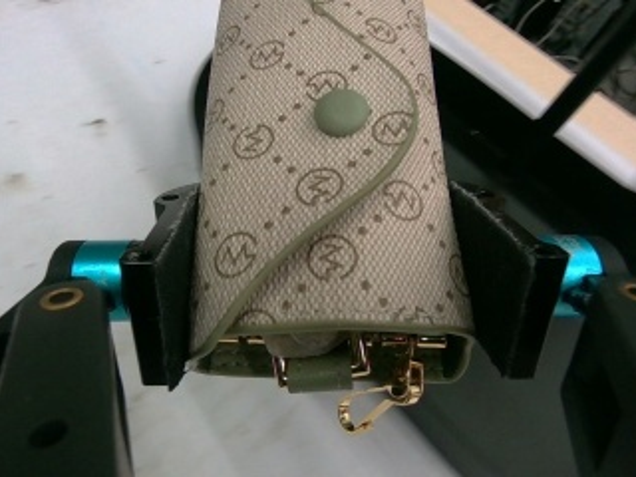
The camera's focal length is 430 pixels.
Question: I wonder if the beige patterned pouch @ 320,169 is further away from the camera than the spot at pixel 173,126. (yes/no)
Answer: No.

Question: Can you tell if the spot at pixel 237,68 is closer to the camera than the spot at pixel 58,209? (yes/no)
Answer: Yes.

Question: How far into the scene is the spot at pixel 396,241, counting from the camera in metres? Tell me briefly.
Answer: It's 0.085 m away.

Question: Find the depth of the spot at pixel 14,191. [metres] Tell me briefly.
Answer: Estimated at 0.194 m.

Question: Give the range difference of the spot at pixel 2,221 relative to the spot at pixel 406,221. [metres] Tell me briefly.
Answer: 0.099 m behind.

